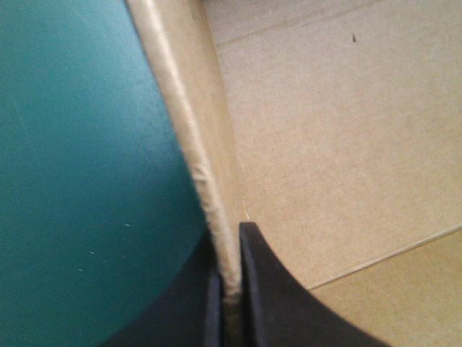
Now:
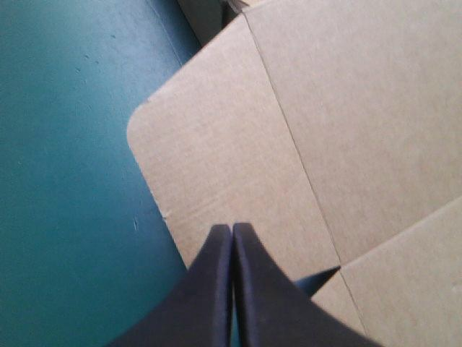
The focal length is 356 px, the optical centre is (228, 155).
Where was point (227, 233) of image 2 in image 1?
on the gripper
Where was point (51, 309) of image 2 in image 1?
out of view
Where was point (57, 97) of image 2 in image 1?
[53, 305]
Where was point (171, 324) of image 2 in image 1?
on the gripper
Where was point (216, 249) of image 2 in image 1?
on the gripper
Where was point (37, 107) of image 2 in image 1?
[30, 317]
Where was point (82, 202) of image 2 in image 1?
out of view
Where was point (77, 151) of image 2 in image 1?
out of view
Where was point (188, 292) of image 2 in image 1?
on the gripper
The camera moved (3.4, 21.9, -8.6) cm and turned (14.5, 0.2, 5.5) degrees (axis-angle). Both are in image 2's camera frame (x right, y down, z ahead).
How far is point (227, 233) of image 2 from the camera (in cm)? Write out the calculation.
In image 1: it moves with the camera, so can't triangulate
Depth by eye ≈ 10.8 cm
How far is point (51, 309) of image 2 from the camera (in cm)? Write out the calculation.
In image 1: out of view, so can't triangulate
Depth by eye ≈ 25.5 cm
